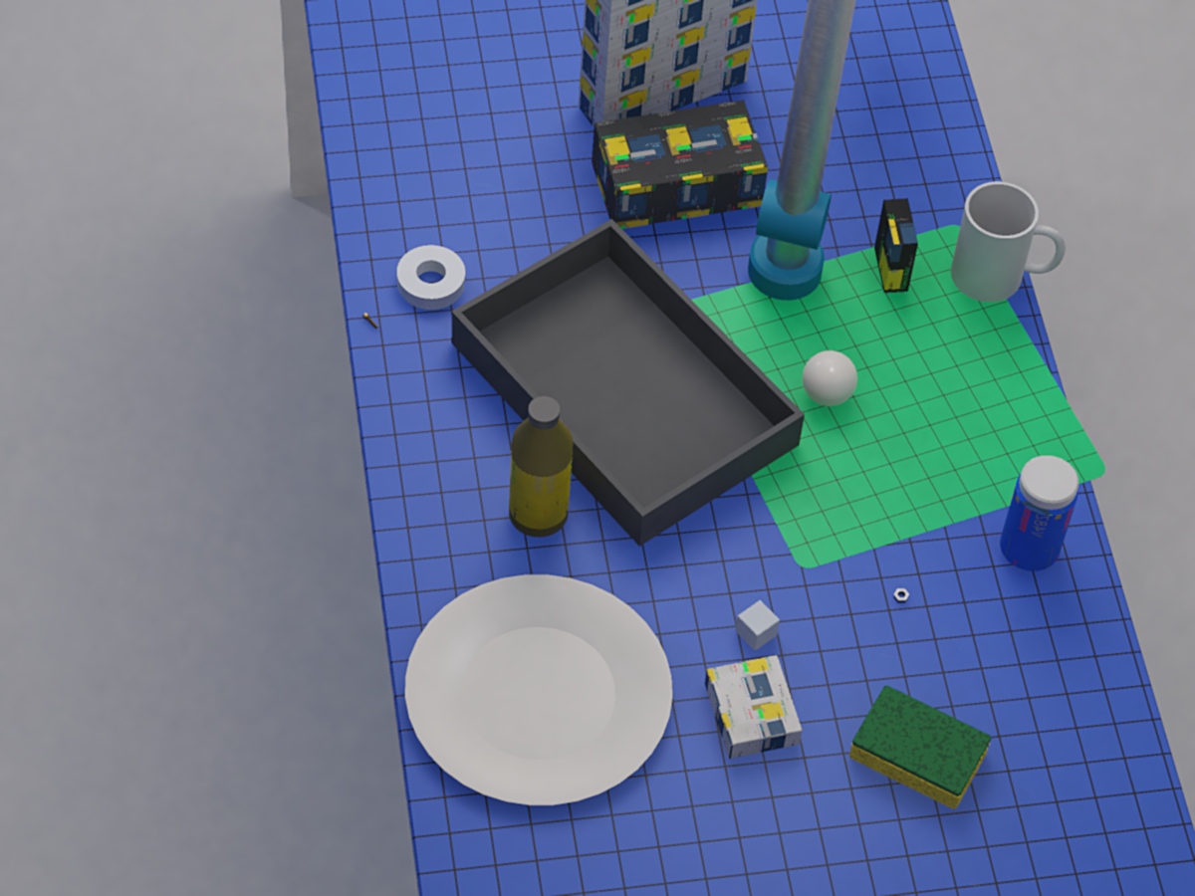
Based on this photo, what's the distance between the bottle at (540, 471) and the spot at (927, 707), in feet?
1.4 feet.
the depth at the spot at (751, 720), in feet?
9.3 feet.
Distance between the block at (757, 625) and the spot at (896, 724) please
(Unit: feet)
0.6 feet.
Depth estimate for the plate at (538, 689), please. (Unit: feet)
9.4 feet.
I'd like the distance from the camera to the block at (757, 625). (Unit: feet)
9.5 feet.
Compute the depth of the sponge at (919, 747) in camera coordinates. (Unit: feet)
9.3 feet.
